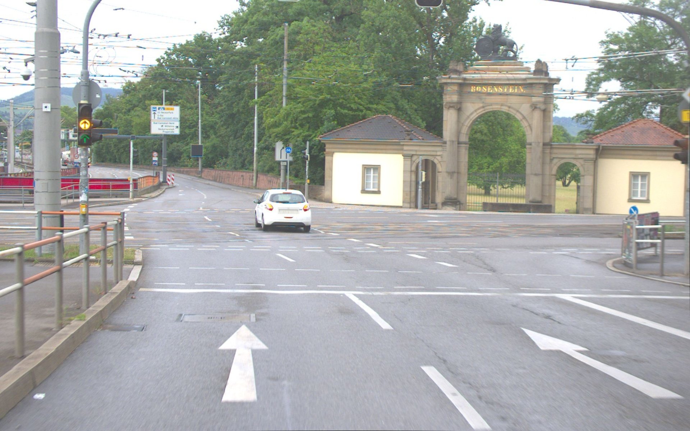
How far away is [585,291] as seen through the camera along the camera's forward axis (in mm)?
21478

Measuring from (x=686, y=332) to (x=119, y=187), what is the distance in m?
59.6

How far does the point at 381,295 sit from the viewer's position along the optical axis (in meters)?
19.8

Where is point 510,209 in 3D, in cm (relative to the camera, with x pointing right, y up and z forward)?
(869, 6, 6371)

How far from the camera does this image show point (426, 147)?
243ft

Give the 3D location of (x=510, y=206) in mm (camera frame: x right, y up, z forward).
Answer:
(8682, 254, 63846)

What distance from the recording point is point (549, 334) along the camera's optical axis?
47.6 ft

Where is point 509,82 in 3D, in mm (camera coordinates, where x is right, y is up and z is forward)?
(9720, 7483, 71896)

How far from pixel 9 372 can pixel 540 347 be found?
5724 millimetres

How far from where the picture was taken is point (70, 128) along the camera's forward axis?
24.7 m

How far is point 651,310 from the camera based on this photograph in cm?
1811

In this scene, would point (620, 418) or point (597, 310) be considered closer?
point (620, 418)

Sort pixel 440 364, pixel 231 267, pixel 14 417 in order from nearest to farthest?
pixel 14 417, pixel 440 364, pixel 231 267

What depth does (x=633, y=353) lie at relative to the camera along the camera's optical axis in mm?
12856

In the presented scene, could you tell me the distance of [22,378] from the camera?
1000cm

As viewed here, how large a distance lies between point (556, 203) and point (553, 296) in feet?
171

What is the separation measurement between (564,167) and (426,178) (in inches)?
329

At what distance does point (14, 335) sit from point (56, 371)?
2709 millimetres

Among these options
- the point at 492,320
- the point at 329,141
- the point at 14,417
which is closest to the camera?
the point at 14,417

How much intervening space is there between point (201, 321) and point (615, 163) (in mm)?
60123

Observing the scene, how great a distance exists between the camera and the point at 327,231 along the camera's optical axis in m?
45.9

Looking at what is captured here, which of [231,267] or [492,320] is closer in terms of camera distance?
[492,320]

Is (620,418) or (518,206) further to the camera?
(518,206)
